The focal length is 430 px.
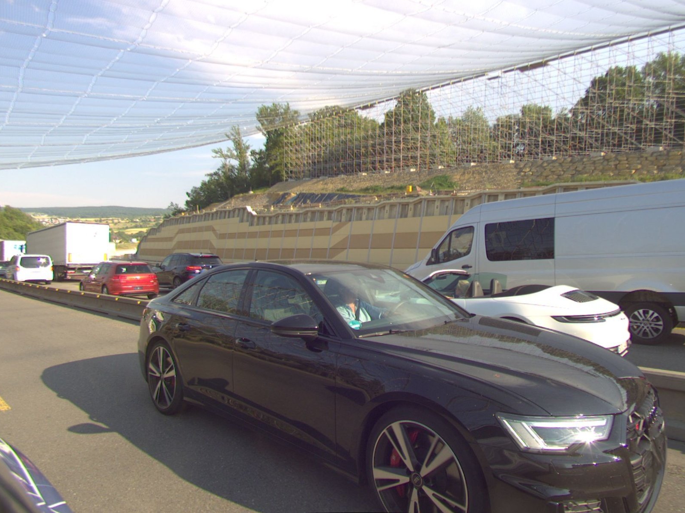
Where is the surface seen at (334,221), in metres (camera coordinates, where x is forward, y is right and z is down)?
(79.00, -1.39, -6.30)

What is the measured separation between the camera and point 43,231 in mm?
34549

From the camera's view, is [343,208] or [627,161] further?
[343,208]

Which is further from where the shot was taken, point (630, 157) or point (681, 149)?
point (630, 157)

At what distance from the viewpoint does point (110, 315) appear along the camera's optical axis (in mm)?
11687

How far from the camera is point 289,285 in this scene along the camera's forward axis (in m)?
4.85

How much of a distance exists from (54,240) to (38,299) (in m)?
17.4

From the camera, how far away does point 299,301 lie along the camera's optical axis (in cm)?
488

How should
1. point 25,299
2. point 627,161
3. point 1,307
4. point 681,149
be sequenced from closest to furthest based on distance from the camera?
1. point 1,307
2. point 25,299
3. point 681,149
4. point 627,161

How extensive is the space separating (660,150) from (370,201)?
44.2 m

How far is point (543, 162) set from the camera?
70.9 m

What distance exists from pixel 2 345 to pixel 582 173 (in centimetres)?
7254

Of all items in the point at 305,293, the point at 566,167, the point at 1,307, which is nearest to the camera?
the point at 305,293

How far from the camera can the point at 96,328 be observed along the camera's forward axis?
9.56 m

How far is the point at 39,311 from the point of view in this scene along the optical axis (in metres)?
13.4

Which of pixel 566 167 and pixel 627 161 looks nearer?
pixel 627 161

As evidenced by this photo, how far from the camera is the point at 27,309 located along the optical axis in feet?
46.0

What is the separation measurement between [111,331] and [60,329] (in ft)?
4.68

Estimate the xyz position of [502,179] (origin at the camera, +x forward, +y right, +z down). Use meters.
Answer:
(72.47, 27.73, -12.89)

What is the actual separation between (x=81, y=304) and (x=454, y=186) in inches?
2815

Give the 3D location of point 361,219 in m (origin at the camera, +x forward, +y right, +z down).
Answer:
(74.33, 3.55, -6.18)

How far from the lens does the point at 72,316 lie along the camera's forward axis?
1169 cm

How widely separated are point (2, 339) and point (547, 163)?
75.9m
